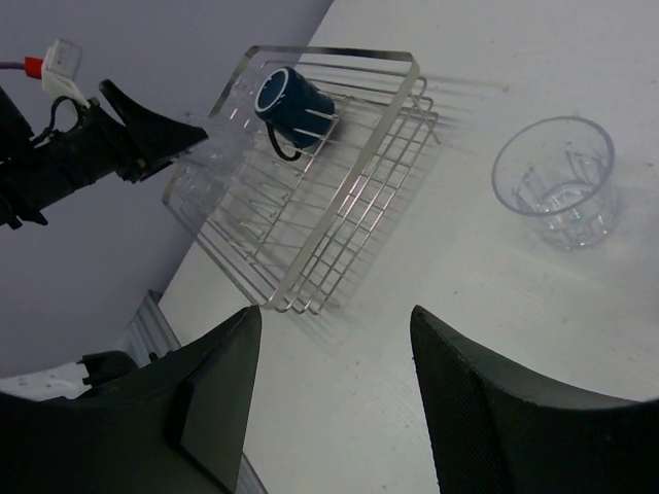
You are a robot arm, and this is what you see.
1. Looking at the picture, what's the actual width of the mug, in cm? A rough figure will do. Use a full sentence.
The breadth of the mug is about 9 cm.
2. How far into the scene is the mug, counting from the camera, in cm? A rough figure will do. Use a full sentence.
The camera is separated from the mug by 55 cm.
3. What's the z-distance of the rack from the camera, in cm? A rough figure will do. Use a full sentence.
The photo places the rack at a depth of 40 cm.
